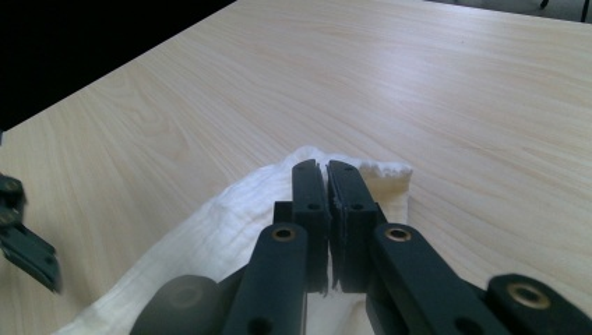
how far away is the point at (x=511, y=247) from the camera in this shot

About 17.2 cm

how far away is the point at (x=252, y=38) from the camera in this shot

About 43.5 cm

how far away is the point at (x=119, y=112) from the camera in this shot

About 38.7 cm

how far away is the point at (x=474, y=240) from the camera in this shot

About 17.9 cm

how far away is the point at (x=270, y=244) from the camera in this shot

About 6.5 cm

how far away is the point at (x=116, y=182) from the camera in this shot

About 29.7 cm

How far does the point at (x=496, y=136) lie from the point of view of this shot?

About 22.4 cm

